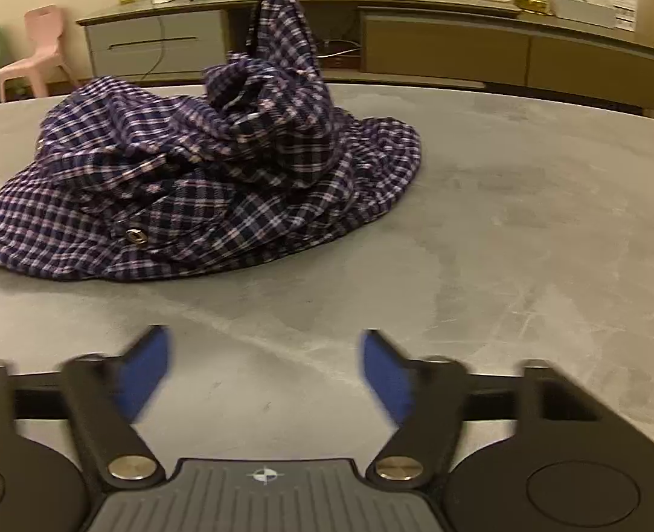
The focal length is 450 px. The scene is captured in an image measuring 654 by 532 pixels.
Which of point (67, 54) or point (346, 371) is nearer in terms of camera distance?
point (346, 371)

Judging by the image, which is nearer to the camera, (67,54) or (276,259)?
(276,259)

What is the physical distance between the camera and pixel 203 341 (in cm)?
27.1

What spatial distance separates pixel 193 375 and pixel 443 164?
0.318 metres

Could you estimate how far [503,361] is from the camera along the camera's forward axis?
261 millimetres

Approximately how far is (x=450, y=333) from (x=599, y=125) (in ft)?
1.575

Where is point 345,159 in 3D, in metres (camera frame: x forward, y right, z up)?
(0.336, 0.015, 0.080)

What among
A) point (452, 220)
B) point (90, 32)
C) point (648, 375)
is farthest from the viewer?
point (90, 32)

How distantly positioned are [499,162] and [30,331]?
457 mm

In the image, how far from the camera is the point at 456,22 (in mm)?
1358

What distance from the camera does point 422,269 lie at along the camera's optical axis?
32.5 centimetres

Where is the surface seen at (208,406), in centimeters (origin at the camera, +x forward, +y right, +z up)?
(23.6, -6.3, -7.8)

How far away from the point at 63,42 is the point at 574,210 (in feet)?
8.043

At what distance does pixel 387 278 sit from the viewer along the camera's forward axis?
1.044ft

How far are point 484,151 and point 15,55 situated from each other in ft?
8.678

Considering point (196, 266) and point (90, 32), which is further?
point (90, 32)

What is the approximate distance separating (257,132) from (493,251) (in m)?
0.203

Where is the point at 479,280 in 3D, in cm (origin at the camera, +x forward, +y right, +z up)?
(31.6, 11.0, -1.2)

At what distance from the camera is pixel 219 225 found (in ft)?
0.959

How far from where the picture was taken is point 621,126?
1.807 feet

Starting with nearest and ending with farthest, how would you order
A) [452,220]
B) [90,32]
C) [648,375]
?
1. [648,375]
2. [452,220]
3. [90,32]

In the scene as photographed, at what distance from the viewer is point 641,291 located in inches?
11.90

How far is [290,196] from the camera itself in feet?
1.021
